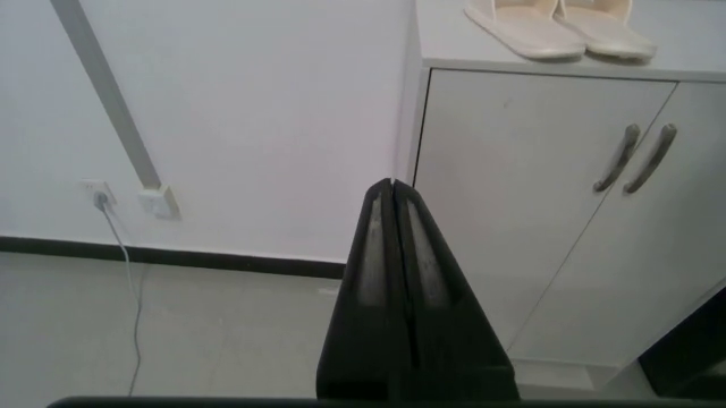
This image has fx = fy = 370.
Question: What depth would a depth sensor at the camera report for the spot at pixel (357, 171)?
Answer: 69.6 cm.

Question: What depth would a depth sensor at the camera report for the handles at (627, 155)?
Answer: 35.1 cm.

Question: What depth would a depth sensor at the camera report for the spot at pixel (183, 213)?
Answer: 81.0 cm.

